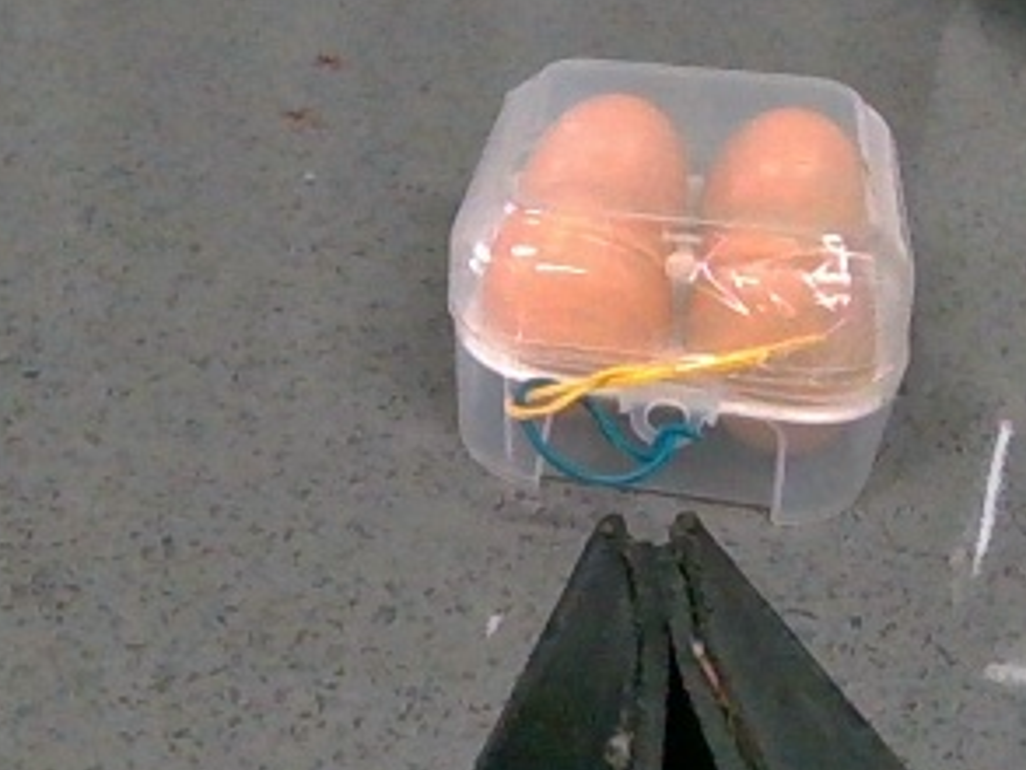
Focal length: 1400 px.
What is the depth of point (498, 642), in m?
0.27
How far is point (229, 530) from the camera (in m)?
0.29
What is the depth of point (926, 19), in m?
0.56
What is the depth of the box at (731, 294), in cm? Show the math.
Physical span: about 9.5 cm
Edges: (453, 270), (910, 310)
Span in pixels = sqrt((910 - 453)^2 + (310 - 270)^2) = 459 px
Depth = focal length * physical span / span in pixels = 1400 * 9.5 / 459 = 29.0 cm
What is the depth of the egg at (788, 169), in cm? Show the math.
Physical span: about 3.4 cm
Edges: (715, 164), (861, 174)
Span in pixels = sqrt((861 - 715)^2 + (174 - 164)^2) = 146 px
Depth = focal length * physical span / span in pixels = 1400 * 3.4 / 146 = 32.6 cm
